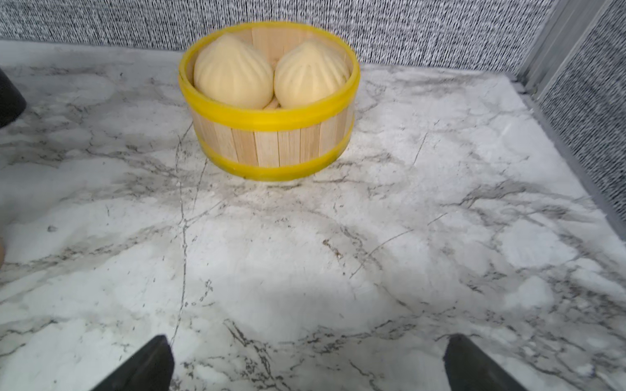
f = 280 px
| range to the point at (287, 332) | 0.169 meters |
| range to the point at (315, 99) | 0.239 meters |
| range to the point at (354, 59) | 0.246 meters |
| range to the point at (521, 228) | 0.224 meters |
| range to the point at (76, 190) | 0.229 meters |
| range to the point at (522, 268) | 0.202 meters |
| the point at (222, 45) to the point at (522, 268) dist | 0.295 meters |
